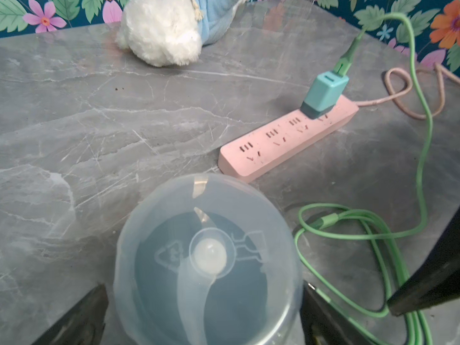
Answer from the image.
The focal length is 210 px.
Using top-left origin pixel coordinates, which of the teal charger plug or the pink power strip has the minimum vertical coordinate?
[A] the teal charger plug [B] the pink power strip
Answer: A
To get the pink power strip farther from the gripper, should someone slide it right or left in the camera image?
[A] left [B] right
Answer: B
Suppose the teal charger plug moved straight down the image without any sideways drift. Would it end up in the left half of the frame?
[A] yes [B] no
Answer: B
